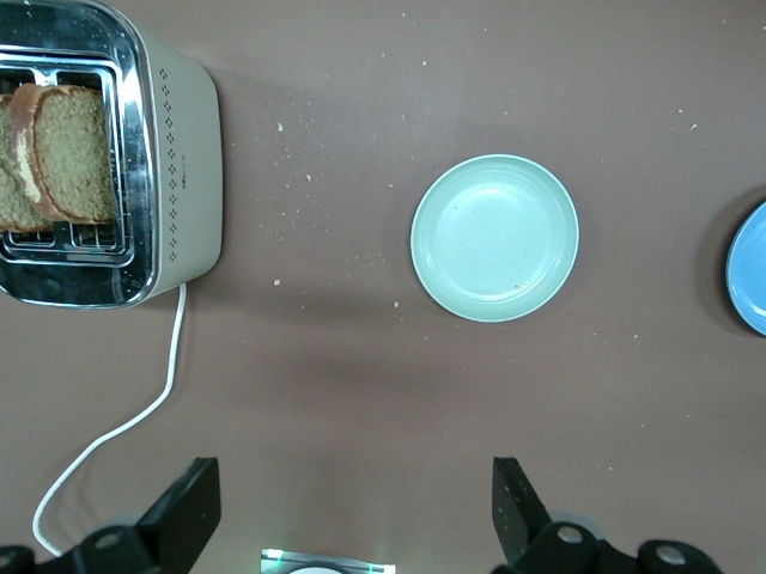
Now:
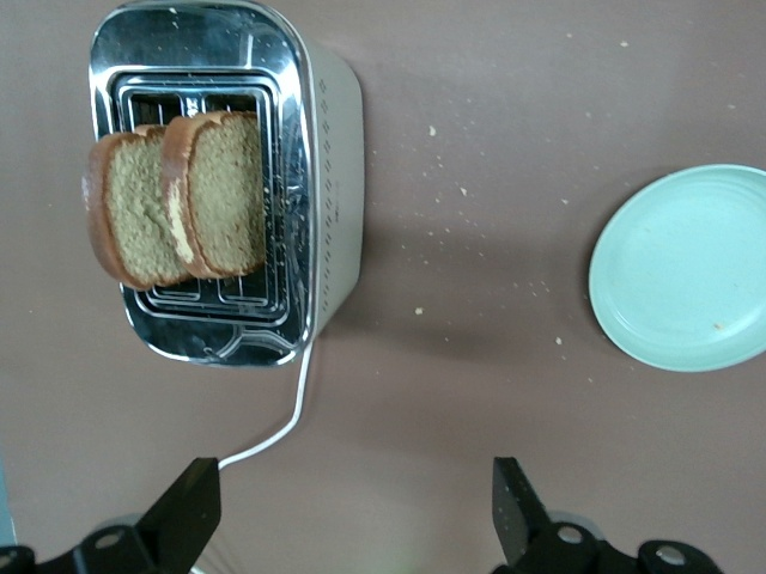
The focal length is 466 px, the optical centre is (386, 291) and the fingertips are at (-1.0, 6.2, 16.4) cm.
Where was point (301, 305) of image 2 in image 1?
[145, 249]
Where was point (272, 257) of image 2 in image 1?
[118, 207]
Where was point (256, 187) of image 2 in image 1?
[107, 152]
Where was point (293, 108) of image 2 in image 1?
[133, 87]
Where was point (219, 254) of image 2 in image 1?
[67, 199]
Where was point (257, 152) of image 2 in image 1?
[105, 121]
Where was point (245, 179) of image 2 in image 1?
[97, 145]
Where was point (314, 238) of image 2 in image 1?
[155, 192]
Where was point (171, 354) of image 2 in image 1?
[28, 299]
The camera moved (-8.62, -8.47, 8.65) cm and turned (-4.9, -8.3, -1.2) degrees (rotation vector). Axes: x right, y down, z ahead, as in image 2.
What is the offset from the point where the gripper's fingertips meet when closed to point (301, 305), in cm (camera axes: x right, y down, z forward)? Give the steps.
In image 1: (145, 249)
Lens distortion: small
Without the rotation = (145, 249) rotated by (4.9, 8.3, 1.2) degrees = (224, 208)
Parallax in y = 208 - 305 = -97 px
Pixels from centre = 208 - 291 = -83 px
Depth = (focal length * move down - pixels from centre * move ahead) / parallax = (466 * (-8.47) - (-83) * 8.65) / (-97) = (-3947.02 - (-717.95)) / (-97) = -3229.07 / (-97) = 33.3 cm
Right of the camera = (x - centre x) * depth / focal length = (301 - 386) * 33.3 / 466 = -6.1 cm
Down from the camera = (y - centre y) * depth / focal length = (305 - 291) * 33.3 / 466 = 1.0 cm
From the fingertips = (right, down, depth) - fingertips = (-6.1, 1.0, 33.3) - (-1.0, 6.2, 16.4) = (-5.1, -5.2, 16.9) cm
Between the fingers? no
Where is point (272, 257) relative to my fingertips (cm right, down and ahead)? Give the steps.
In image 1: (118, 207)
Lens distortion: small
Without the rotation = (118, 207) rotated by (4.9, 8.3, 1.2) degrees = (200, 168)
Parallax in y = 168 - 257 = -89 px
Pixels from centre = 168 - 291 = -123 px
Depth = (focal length * move down - pixels from centre * move ahead) / parallax = (466 * (-8.47) - (-123) * 8.65) / (-89) = (-3947.02 - (-1063.95)) / (-89) = -2883.07 / (-89) = 32.4 cm
Right of the camera = (x - centre x) * depth / focal length = (272 - 386) * 32.4 / 466 = -7.9 cm
Down from the camera = (y - centre y) * depth / focal length = (257 - 291) * 32.4 / 466 = -2.4 cm
From the fingertips = (right, down, depth) - fingertips = (-7.9, -2.4, 32.4) - (-1.0, 6.2, 16.4) = (-6.9, -8.6, 16.0) cm
Between the fingers? no
